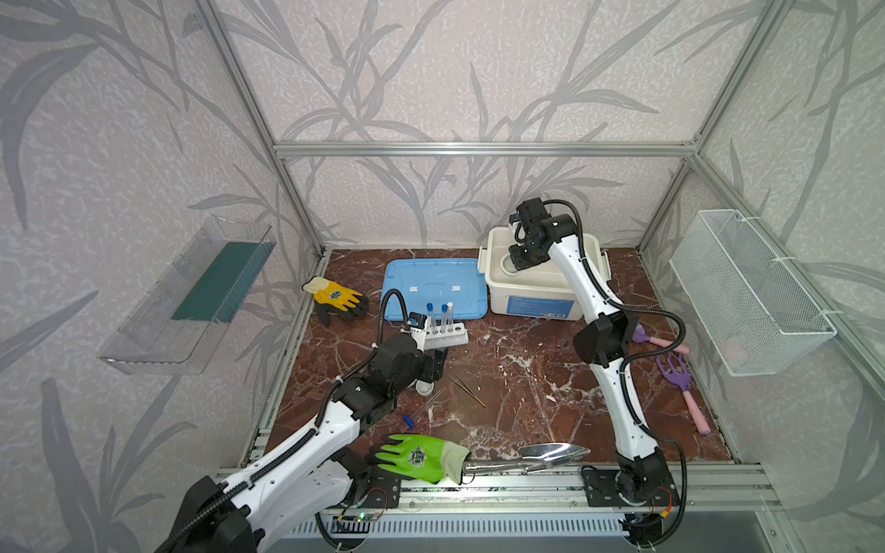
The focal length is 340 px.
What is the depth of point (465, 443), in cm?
82.6
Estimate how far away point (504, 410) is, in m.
0.88
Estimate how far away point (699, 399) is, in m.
0.89
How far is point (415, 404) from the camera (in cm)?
88.7
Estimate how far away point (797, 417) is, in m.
0.70
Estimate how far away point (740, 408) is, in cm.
85.2
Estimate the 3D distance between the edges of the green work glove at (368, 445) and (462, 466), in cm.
22.9
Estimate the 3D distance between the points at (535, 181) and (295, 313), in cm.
90.1
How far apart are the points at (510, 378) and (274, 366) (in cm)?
69.3
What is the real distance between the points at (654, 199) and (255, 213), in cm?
123.3
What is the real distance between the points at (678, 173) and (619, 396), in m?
0.75
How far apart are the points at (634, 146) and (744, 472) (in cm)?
86.8
